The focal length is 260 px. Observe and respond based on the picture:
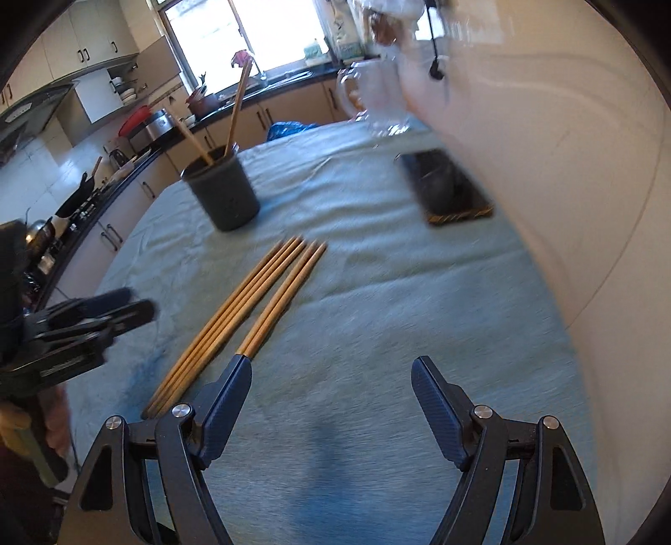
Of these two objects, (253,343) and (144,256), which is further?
(144,256)

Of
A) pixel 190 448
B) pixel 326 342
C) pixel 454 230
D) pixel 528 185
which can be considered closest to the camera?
pixel 190 448

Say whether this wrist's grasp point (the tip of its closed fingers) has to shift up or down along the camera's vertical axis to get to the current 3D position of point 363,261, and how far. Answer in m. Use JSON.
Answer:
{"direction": "up", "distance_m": 0.061}

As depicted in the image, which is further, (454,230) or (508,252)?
(454,230)

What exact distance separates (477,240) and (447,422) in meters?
0.189

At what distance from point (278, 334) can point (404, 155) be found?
11.52 inches

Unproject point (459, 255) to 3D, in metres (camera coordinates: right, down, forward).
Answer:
(0.113, -0.029, 0.204)

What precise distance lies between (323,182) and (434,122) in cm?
59.3

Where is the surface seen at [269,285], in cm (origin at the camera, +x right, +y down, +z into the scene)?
(-5.8, -0.3, 23.9)

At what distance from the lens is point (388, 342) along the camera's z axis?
0.576 feet

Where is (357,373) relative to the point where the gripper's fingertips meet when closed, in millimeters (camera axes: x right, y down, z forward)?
(17, 21, 39)

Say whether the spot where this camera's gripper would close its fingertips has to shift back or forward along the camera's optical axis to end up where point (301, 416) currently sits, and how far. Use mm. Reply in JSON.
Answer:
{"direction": "forward", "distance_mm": 29}

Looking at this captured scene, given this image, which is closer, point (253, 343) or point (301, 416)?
point (301, 416)

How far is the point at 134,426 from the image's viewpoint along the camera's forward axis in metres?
0.062

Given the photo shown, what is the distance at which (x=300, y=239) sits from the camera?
0.886 ft

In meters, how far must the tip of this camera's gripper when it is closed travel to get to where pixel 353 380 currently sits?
0.047

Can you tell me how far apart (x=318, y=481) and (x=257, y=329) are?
128mm

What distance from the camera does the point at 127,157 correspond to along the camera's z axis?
1.297m

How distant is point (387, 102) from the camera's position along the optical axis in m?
0.358

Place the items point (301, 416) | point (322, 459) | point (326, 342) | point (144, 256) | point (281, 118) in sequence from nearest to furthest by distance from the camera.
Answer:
point (322, 459)
point (301, 416)
point (326, 342)
point (144, 256)
point (281, 118)

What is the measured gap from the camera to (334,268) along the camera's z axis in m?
0.233

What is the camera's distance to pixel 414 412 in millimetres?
142

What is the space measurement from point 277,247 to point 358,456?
0.706 ft

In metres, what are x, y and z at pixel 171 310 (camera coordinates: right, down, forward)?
(-0.188, 0.025, 0.262)

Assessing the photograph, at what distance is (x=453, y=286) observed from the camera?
18.8 cm

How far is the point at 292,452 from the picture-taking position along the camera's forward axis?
5.65 inches

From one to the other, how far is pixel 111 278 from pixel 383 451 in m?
0.549
